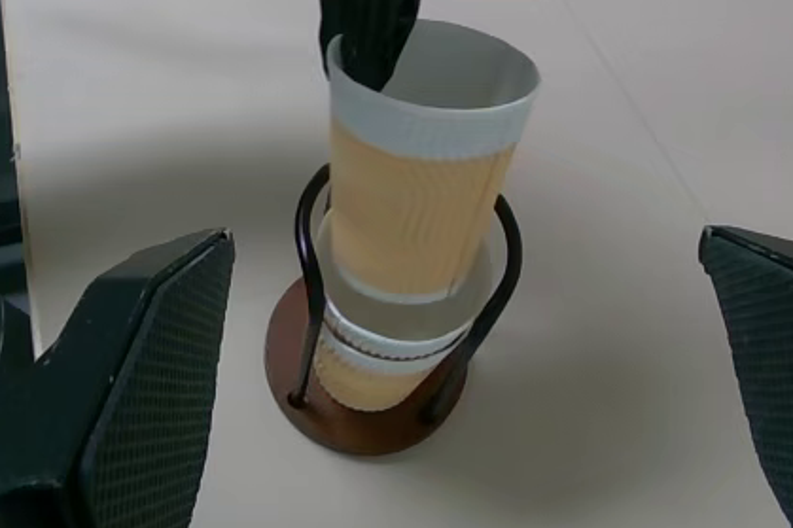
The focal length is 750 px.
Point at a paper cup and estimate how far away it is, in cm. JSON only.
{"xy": [422, 148], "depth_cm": 22.6}
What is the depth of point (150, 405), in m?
0.07
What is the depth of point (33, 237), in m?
0.40
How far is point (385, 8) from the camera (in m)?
0.23
